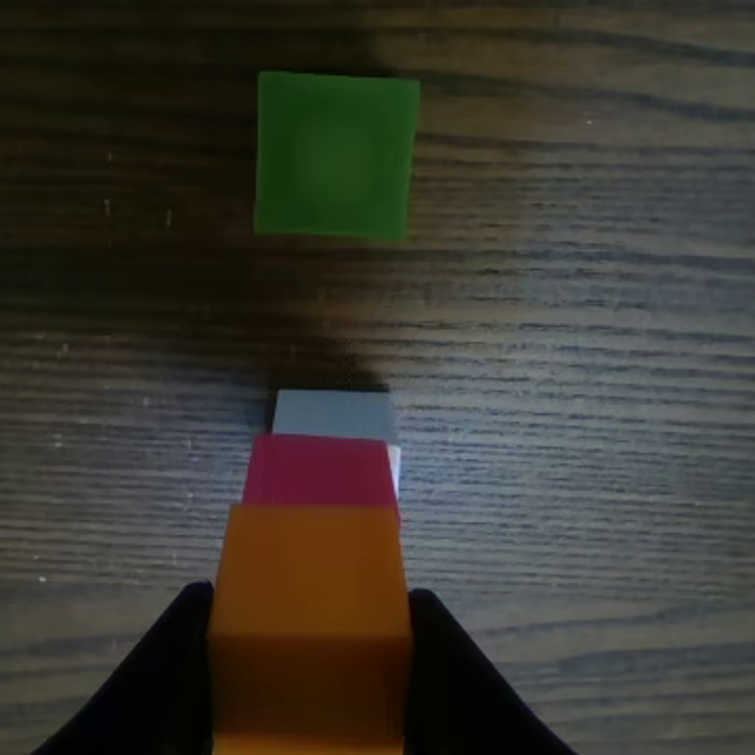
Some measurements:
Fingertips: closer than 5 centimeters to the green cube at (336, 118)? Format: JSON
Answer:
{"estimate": false}
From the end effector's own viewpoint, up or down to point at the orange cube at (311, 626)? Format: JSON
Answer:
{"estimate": "up"}
